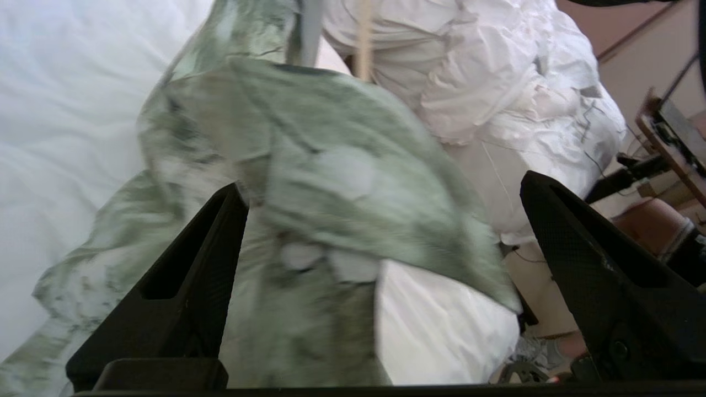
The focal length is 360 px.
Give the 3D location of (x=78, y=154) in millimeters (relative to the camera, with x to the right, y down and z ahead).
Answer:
(-271, -50, 351)

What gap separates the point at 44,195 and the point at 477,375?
1.760 feet

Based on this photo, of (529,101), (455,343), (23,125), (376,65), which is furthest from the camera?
(376,65)

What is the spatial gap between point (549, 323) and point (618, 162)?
0.702 meters

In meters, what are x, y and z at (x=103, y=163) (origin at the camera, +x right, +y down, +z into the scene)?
(-0.251, -0.042, 0.357)

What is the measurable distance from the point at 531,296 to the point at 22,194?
5.453ft

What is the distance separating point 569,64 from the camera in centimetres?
113.1

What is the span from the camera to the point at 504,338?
0.557 metres

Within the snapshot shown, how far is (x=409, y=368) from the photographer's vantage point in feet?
1.400

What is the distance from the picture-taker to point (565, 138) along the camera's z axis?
1.004 m

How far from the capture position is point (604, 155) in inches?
45.73

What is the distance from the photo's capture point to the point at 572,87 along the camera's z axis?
43.29 inches

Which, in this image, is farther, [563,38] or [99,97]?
[563,38]

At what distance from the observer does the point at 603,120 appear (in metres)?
1.286

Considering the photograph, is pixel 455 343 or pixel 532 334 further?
pixel 532 334

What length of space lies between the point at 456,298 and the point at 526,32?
839mm

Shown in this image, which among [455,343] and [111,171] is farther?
[455,343]

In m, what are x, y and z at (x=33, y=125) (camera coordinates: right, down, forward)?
(-0.309, -0.077, 0.344)

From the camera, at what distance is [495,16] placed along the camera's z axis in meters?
0.907

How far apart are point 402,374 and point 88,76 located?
49.1 cm

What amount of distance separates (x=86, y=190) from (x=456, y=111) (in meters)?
0.847

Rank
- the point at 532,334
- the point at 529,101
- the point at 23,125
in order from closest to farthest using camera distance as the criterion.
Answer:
the point at 23,125 < the point at 529,101 < the point at 532,334

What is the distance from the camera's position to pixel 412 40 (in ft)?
3.338
